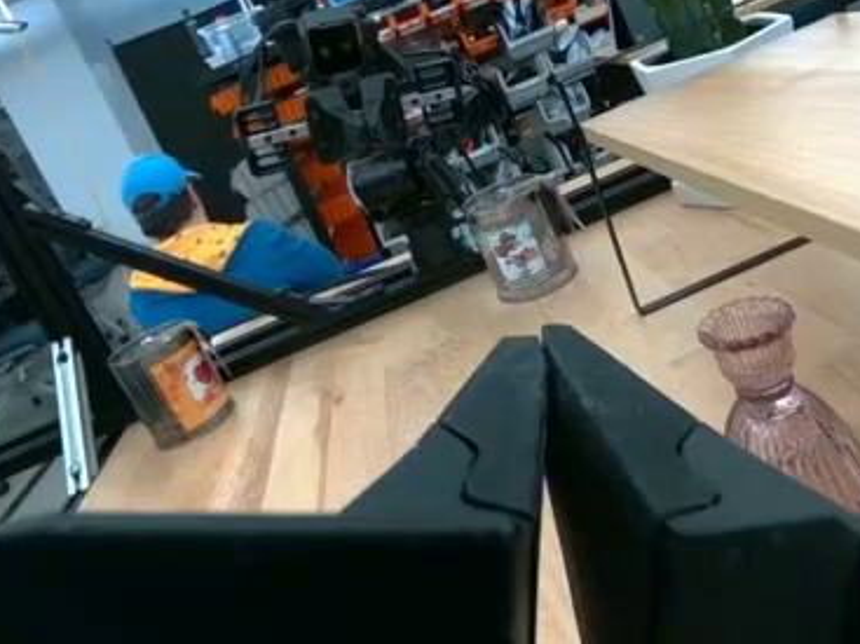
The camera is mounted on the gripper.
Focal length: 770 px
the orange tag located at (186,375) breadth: 48 mm
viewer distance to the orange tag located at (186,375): 659 mm
